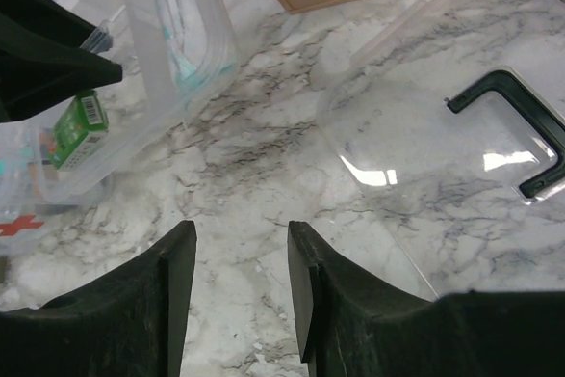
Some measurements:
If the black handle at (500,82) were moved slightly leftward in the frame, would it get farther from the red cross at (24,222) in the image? No.
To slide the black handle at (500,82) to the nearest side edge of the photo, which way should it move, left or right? Right.
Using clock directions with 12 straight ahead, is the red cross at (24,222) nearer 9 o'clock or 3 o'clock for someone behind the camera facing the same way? 9 o'clock.
